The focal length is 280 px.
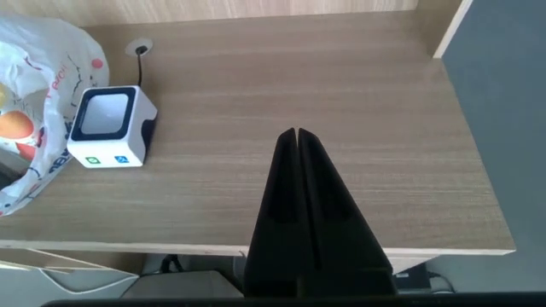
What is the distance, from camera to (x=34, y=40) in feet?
1.39

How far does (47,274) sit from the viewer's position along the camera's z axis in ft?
3.39

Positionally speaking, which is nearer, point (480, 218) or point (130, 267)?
point (480, 218)

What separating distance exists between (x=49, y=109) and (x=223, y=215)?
290 millimetres

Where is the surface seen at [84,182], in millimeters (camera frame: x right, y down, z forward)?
(-286, 46, 422)

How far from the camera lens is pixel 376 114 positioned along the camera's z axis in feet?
1.48

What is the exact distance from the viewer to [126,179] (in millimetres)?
420

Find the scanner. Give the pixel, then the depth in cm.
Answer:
[107,128], 40.2 cm

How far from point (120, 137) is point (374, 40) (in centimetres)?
48.5

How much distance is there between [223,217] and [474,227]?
33.0 centimetres

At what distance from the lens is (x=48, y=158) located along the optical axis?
396mm

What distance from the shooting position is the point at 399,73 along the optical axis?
1.617 feet

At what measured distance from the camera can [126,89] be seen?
428 mm

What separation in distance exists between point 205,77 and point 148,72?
117 mm

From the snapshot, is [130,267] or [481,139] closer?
[130,267]

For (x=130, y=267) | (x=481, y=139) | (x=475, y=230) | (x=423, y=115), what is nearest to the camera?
(x=475, y=230)

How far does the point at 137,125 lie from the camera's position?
42.2 centimetres

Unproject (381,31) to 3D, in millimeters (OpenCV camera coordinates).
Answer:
(220, -242, 553)
